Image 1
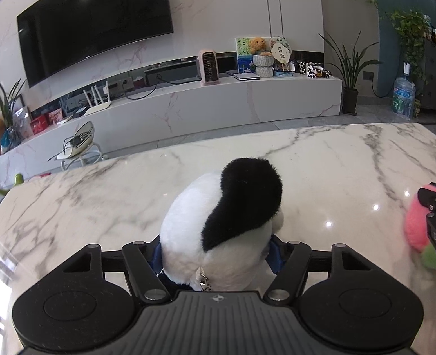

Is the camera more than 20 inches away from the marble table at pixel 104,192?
Nope.

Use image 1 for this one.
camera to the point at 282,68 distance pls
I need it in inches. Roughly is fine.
Roughly 51 inches.

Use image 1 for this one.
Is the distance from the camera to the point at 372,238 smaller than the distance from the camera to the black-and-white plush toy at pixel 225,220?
Nope.

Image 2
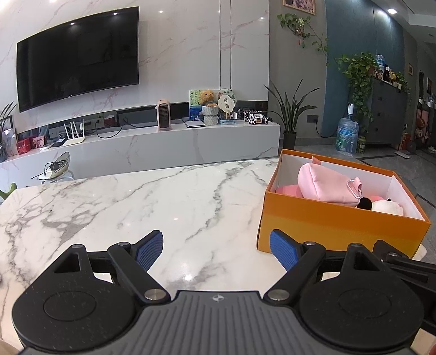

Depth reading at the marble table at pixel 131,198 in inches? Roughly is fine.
Roughly 19 inches.

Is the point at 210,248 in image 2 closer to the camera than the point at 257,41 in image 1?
Yep.

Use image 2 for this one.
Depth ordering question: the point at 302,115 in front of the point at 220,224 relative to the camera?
Nope.

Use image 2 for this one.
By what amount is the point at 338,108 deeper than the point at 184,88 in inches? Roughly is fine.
Roughly 20 inches.

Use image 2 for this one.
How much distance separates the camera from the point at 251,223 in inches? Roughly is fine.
Roughly 16 inches.

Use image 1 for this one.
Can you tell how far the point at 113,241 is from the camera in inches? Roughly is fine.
Roughly 8 inches.

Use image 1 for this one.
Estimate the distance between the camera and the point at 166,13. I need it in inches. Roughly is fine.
Roughly 39 inches.

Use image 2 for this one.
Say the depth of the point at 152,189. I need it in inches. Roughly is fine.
Roughly 21 inches.

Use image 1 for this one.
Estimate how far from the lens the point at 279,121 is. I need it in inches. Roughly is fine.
Roughly 55 inches.

